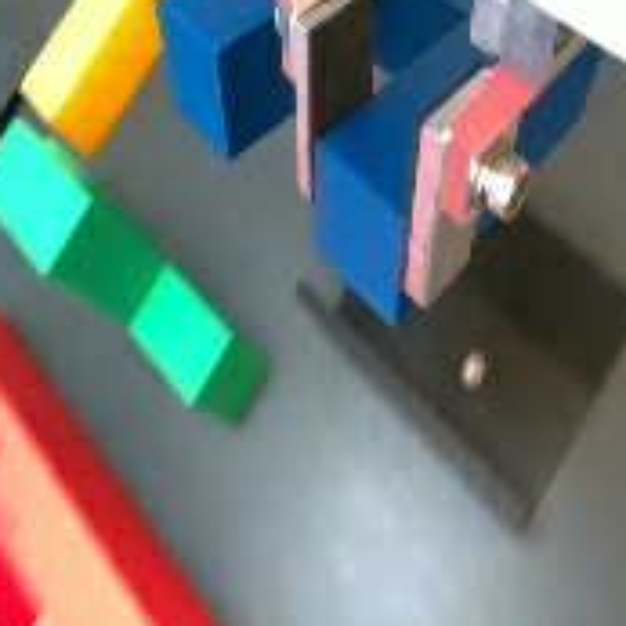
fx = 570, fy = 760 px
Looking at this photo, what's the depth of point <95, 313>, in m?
0.353 m

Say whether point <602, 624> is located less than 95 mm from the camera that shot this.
no

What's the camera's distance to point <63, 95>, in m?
0.352 m

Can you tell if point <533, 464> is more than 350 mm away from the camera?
no

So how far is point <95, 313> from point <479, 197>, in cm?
29.2 cm

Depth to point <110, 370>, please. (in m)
0.340 m

